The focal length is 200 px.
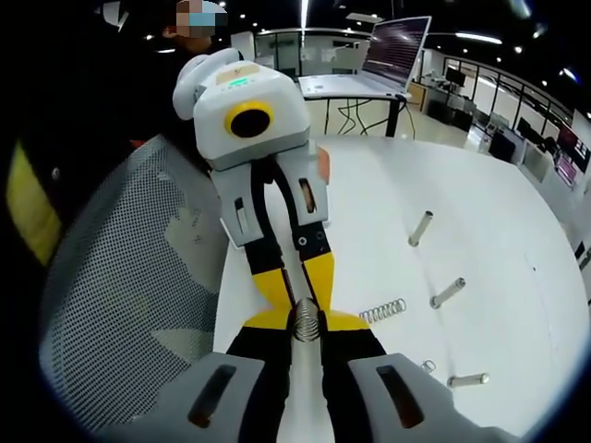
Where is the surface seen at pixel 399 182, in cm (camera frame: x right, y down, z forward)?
(19.0, -8.6, 34.6)

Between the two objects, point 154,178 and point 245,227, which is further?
point 154,178

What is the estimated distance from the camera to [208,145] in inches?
4.11

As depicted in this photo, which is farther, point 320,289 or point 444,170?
point 444,170

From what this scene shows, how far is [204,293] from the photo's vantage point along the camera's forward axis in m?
0.219

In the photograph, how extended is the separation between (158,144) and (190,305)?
204 mm

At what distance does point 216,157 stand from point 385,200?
0.277 m

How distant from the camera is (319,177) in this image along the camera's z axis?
138 mm

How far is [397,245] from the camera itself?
0.812ft

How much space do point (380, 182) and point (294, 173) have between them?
0.261 m

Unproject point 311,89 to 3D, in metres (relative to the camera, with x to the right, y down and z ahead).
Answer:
(0.020, -0.310, 0.368)

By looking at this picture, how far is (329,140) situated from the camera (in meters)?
0.469

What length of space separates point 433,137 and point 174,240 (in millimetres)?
3514

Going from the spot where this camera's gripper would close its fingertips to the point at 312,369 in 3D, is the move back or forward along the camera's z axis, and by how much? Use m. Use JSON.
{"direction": "forward", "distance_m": 0.027}

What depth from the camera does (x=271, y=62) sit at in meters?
3.606

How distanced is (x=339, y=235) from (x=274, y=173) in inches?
5.67

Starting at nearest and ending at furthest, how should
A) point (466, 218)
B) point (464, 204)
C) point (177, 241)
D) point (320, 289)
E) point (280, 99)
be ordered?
1. point (280, 99)
2. point (320, 289)
3. point (177, 241)
4. point (466, 218)
5. point (464, 204)

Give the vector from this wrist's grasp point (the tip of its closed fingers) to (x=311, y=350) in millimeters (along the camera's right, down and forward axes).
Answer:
(5, 63, 41)

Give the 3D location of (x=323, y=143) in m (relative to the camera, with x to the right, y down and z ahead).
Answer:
(0.051, -0.205, 0.456)

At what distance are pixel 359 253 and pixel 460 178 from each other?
0.380 metres

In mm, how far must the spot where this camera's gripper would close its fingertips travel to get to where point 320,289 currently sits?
21

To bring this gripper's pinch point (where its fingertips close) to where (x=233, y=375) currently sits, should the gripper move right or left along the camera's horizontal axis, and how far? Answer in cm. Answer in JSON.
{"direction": "left", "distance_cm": 2.9}

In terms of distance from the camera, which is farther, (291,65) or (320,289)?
(291,65)

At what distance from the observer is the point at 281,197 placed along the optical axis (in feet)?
1.048

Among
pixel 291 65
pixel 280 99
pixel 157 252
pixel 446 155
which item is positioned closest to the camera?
pixel 280 99

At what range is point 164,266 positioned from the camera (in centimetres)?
17.7

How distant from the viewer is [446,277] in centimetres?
20.7
